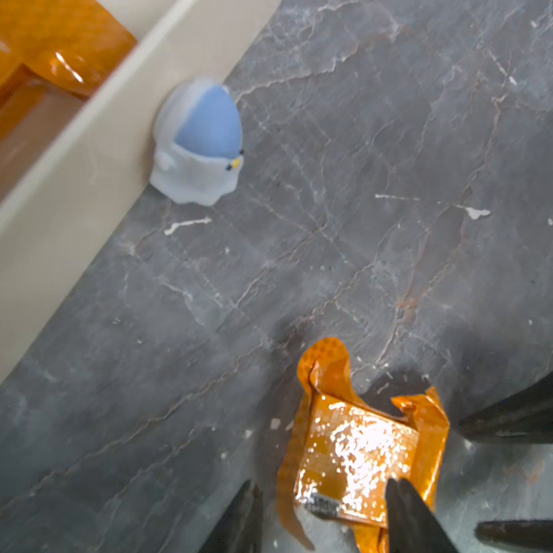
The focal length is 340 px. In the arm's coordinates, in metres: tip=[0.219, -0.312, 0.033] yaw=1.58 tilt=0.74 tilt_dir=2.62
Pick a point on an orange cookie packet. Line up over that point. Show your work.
Orange cookie packet: at (352, 447)
Going straight down, the gripper lands at: (311, 482)
Offset right in the image ≈ 0.014 m
Offset up in the image ≈ 0.008 m
Image right, in the arm's axes = (cos(yaw), sin(yaw)) = (cos(1.58), sin(1.58)) = (-0.009, 1.000)
Image up, in the arm's axes = (-sin(yaw), cos(yaw)) = (-1.000, -0.009)
Move = offset right · image right + offset up · image up = 0.014 · (-0.009, 1.000) + 0.008 · (-1.000, -0.009) = (-0.008, 0.014) m
Target = tip + move = (0.219, -0.312) + (-0.008, 0.014) = (0.211, -0.298) m
Length of the move = √((-0.008)² + 0.014²) = 0.016 m
Lined up before moving (within 0.02 m)? 0.016 < 0.02, so yes
